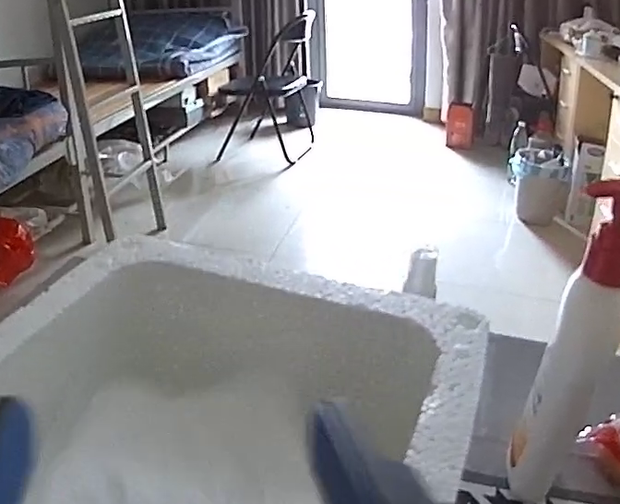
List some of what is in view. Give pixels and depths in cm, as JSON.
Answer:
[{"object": "white foam box", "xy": [438, 364], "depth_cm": 19.0}]

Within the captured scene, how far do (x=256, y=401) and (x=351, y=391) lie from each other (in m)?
0.045

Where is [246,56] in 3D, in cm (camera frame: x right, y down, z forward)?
(-38.0, -129.9, 360.9)

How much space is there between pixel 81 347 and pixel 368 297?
11.9 centimetres

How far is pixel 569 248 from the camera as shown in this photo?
7.352 feet

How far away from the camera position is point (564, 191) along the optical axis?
93.43 inches

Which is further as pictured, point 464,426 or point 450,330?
point 450,330

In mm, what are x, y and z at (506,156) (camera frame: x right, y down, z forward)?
(1181, -548, 3169)

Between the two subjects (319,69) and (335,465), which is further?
(319,69)

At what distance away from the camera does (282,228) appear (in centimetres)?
230.6

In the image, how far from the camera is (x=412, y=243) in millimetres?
2242

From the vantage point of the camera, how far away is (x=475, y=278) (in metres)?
2.031

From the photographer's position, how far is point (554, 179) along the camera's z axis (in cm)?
233.7

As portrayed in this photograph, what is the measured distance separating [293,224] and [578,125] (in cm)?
138.6

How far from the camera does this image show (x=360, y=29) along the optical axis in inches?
141.86

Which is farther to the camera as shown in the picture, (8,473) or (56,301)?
(56,301)

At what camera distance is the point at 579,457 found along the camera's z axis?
13.73 inches

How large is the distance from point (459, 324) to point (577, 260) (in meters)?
2.215
